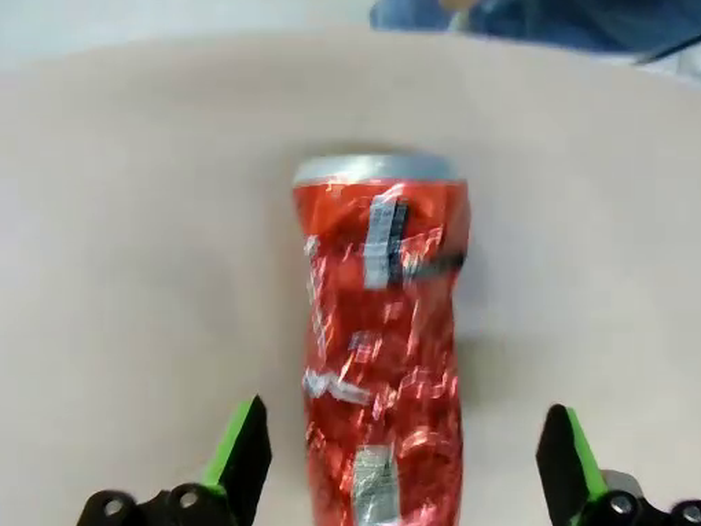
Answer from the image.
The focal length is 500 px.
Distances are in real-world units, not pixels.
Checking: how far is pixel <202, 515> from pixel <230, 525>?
My estimate is 7 millimeters.
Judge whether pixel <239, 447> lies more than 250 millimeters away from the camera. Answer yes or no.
no
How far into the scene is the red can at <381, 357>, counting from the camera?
Roughly 125 millimeters.
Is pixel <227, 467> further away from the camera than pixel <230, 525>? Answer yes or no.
yes
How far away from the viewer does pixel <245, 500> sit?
Roughly 113 millimeters from the viewpoint.
